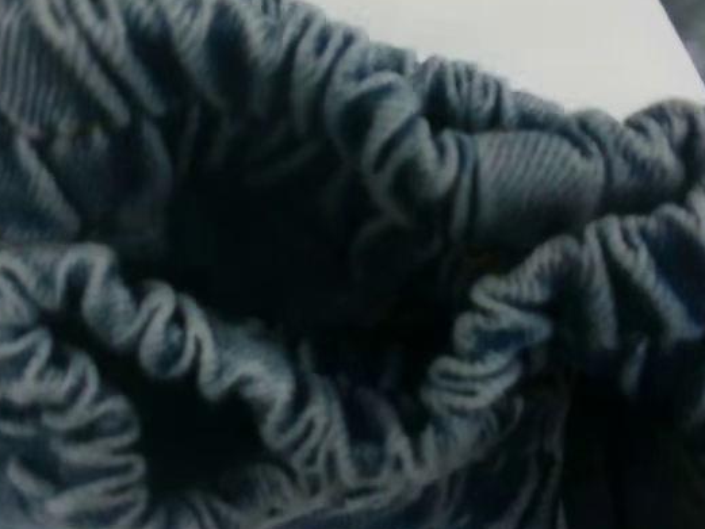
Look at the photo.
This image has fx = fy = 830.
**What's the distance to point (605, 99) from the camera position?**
Roughly 21.9 inches.

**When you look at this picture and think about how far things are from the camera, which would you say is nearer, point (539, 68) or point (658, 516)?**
Point (658, 516).

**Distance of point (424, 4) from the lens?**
Roughly 19.8 inches.

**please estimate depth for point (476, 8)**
Roughly 20.7 inches.

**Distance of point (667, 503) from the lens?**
Roughly 3.7 inches.

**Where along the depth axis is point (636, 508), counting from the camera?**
Roughly 3.7 inches.

